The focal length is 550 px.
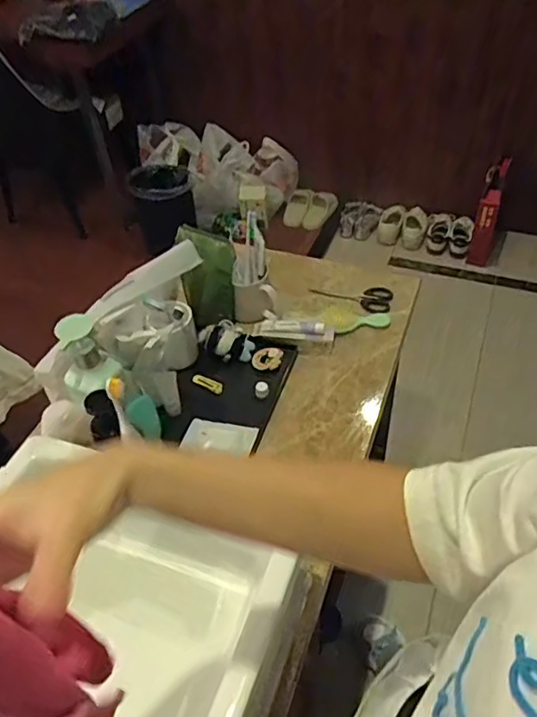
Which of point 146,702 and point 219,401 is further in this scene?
point 219,401

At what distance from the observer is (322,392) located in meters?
0.88

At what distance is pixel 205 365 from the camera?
906 millimetres

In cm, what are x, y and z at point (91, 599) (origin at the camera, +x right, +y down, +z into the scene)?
(-20.6, 27.9, 64.4)

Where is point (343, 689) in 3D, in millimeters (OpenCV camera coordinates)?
(137, 607, 1017)

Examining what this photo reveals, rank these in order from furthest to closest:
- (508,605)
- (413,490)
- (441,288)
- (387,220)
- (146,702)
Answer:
1. (387,220)
2. (441,288)
3. (146,702)
4. (413,490)
5. (508,605)

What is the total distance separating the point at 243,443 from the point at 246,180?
5.106 ft

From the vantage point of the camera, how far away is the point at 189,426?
84.8cm

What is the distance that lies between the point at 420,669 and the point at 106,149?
2079mm

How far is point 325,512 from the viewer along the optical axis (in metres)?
0.35

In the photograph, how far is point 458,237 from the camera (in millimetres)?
1994

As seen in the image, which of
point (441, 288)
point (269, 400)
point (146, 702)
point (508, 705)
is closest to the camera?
point (508, 705)

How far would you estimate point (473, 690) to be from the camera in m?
0.24

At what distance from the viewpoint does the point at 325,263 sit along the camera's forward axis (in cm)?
107.9

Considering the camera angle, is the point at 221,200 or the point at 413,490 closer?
the point at 413,490

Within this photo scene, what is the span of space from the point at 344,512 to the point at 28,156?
7.064ft

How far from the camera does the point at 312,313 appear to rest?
101.7cm

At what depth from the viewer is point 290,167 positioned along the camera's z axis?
87.74 inches

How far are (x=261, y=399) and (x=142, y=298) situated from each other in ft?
0.77

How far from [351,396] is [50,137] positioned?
1.73 metres

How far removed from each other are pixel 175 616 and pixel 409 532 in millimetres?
389

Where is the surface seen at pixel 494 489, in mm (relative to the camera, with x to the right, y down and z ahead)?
(126, 73, 311)

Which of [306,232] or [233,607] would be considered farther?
[306,232]
